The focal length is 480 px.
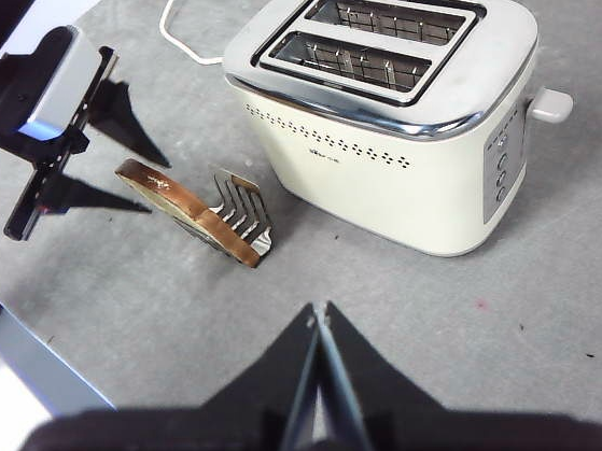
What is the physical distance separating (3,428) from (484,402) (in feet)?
1.537

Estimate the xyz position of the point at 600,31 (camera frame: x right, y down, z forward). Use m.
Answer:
(0.354, -0.230, 0.561)

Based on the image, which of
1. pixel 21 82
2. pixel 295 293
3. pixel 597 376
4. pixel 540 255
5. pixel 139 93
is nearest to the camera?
pixel 21 82

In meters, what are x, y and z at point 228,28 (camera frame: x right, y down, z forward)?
(-0.118, -0.325, 0.804)

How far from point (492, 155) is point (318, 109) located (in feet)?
0.441

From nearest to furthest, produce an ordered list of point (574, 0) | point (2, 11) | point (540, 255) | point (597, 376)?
point (2, 11) → point (597, 376) → point (540, 255) → point (574, 0)

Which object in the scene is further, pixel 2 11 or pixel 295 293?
pixel 295 293

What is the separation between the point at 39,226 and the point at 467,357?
0.560m

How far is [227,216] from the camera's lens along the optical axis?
565 mm

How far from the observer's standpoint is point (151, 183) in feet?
1.396

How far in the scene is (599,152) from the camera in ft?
1.553

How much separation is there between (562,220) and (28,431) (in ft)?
1.815

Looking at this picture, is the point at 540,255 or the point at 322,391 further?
the point at 540,255

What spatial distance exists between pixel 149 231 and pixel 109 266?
0.195 ft

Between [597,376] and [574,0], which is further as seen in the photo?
[574,0]

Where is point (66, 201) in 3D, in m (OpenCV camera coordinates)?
(-0.176, -0.018, 0.375)

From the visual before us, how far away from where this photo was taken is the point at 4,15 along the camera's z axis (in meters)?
0.310

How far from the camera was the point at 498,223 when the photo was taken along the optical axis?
1.522 ft

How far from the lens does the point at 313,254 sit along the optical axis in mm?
507

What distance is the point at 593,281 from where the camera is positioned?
0.407 m

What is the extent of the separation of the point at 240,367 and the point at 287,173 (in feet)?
0.645

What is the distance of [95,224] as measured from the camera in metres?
0.631

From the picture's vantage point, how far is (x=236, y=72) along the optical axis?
0.416 meters
